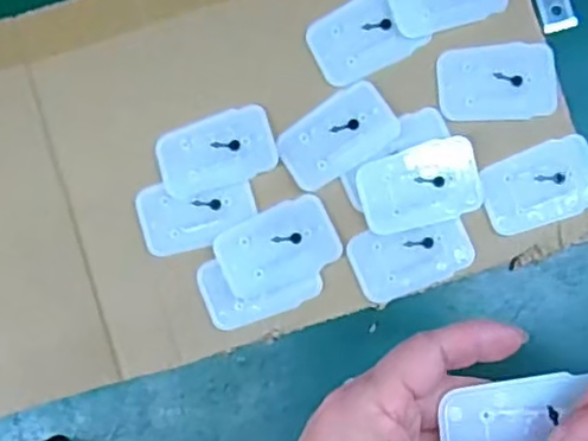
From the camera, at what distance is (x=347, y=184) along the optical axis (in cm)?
44.2

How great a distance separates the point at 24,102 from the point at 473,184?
0.276m

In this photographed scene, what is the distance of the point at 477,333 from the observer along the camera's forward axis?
0.272 metres

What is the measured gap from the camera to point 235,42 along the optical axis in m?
0.465

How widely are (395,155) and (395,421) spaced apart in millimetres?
218

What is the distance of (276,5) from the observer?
46.5 cm

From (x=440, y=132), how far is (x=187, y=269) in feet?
0.566

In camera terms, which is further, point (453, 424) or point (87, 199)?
point (87, 199)

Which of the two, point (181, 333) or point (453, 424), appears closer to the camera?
point (453, 424)

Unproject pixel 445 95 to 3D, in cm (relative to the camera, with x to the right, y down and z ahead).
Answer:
(9.0, -7.4, 44.3)

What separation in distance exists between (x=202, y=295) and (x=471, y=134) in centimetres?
18.8

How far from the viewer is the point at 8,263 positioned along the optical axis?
0.458 meters

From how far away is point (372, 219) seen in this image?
1.445ft

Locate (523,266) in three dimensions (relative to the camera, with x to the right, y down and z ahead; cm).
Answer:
(13.9, 2.7, 44.1)

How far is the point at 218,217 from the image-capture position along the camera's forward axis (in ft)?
1.492

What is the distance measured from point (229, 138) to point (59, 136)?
105 mm

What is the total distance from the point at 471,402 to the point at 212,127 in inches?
9.72

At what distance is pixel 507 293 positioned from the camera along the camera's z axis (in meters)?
0.441

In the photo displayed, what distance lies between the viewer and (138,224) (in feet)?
1.509

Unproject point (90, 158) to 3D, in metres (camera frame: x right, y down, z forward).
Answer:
(-0.123, -0.037, 0.468)

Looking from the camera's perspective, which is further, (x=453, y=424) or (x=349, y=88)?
(x=349, y=88)
